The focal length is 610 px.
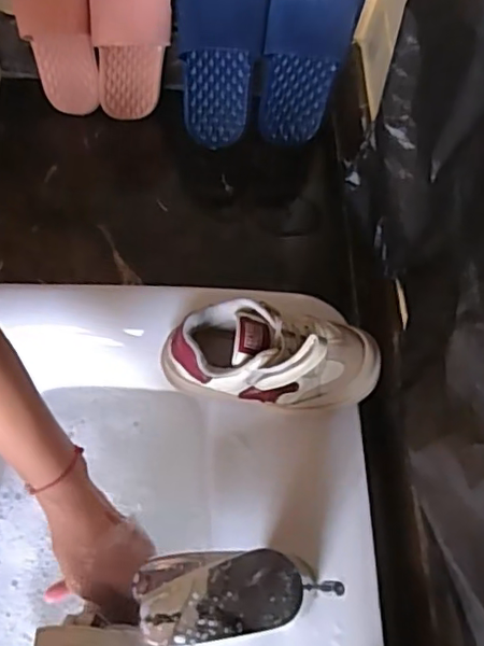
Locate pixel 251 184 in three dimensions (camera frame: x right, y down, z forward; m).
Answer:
(0.008, -0.189, 0.806)

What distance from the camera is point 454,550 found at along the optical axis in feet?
1.38

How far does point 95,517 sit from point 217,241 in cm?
39.4

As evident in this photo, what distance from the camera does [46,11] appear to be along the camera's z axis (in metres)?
0.69

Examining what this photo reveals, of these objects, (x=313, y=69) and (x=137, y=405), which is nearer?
(x=137, y=405)

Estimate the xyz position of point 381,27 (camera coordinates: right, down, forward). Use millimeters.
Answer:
(175, -383, 775)

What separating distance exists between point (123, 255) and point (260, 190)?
0.20 meters

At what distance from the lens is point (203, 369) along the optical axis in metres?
0.53

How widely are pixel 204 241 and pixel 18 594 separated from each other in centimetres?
43.7

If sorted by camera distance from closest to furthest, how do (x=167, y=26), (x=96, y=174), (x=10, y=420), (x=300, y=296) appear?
(x=10, y=420), (x=300, y=296), (x=167, y=26), (x=96, y=174)

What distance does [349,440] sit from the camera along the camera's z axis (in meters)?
0.58

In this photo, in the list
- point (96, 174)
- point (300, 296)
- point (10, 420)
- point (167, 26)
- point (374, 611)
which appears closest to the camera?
point (10, 420)

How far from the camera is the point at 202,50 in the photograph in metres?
0.73

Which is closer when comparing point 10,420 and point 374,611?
point 10,420

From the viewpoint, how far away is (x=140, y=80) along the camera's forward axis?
2.571 ft

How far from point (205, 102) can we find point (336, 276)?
28.7 centimetres

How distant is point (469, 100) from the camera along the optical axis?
396mm

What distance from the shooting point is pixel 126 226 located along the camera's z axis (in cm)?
75.7

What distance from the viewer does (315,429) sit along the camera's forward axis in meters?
0.58

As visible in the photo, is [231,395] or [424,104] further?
[231,395]

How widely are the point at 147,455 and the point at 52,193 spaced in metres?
0.36

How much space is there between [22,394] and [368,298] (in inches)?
16.50

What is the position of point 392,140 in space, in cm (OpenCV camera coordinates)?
(12.2, -15.5, 51.5)
